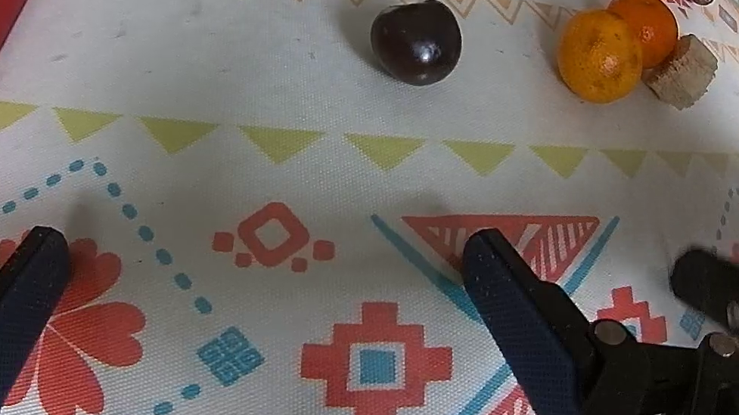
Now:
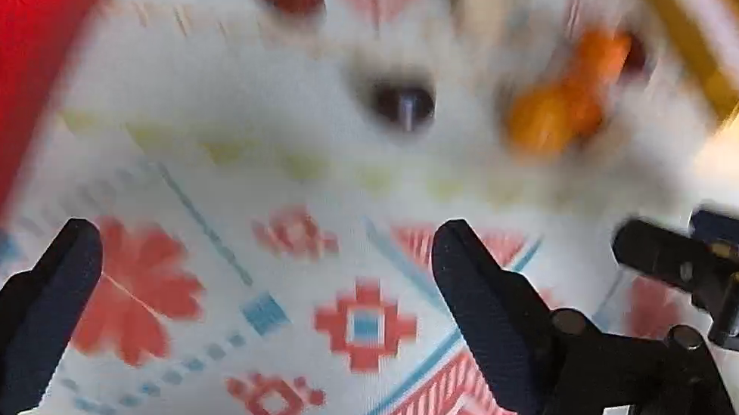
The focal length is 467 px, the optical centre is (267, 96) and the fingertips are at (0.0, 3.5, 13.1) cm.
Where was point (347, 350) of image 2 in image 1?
[350, 401]
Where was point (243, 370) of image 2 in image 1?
out of view
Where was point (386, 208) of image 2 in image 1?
[401, 195]
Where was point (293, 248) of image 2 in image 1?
[270, 262]
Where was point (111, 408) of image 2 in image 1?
out of view
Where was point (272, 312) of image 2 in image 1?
[241, 353]
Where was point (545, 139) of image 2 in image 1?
[608, 77]
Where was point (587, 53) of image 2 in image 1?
out of view
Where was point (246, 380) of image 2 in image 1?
out of view
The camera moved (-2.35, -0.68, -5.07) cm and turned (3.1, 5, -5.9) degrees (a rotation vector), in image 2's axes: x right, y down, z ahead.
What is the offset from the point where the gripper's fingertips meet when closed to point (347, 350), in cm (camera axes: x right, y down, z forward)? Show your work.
Same point in image 1: (350, 401)
Lens distortion: too large to triangulate
Depth by eye ≈ 14.1 cm
Right of the camera ≈ 2.7 cm
Down from the camera ≈ 8.7 cm
From the fingertips = (right, down, depth) − fingertips = (2.7, 8.7, 14.1) − (0.0, 3.5, 13.1) = (2.7, 5.2, 1.0) cm
Would closing now pinch that exact spot? no
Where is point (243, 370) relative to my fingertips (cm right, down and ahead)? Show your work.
Same point in image 1: out of view, so can't triangulate
Depth by eye ≈ 13.3 cm
Right of the camera ≈ -0.8 cm
Down from the camera ≈ 8.9 cm
From the fingertips = (right, down, depth) − fingertips = (-0.8, 8.9, 13.3) − (0.0, 3.5, 13.1) = (-0.8, 5.4, 0.2) cm
Would closing now pinch that exact spot? no
